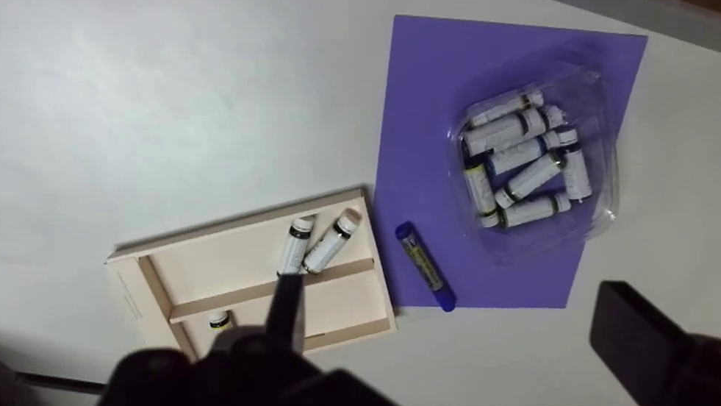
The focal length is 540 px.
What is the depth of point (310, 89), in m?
0.533
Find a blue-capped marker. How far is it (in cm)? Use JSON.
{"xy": [405, 234], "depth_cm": 59.8}
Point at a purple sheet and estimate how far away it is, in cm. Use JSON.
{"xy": [451, 54], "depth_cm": 53.0}
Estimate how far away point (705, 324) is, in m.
0.723
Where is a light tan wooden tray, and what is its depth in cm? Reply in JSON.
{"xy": [203, 271], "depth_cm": 61.2}
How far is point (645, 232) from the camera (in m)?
0.646
